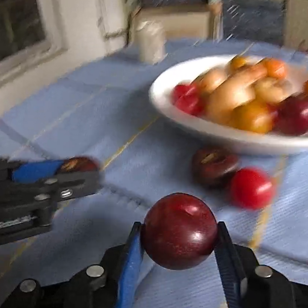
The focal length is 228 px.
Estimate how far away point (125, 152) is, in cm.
23.3
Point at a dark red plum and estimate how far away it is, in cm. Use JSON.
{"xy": [178, 231], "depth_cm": 10.3}
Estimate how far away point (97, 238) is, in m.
0.160
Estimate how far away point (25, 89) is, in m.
0.989
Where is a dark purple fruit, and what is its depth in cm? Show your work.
Position in the image: (214, 166)
Edges: (203, 186), (223, 148)
Size in pixels = √((223 − 203)² + (186 − 148)²) = 43 px
Actual size ≈ 3.6 cm
Distance = focal length × actual size ÷ size in pixels = 228 × 3.6 ÷ 43 = 19.1 cm
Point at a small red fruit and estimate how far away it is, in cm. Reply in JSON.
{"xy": [249, 188], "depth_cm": 15.4}
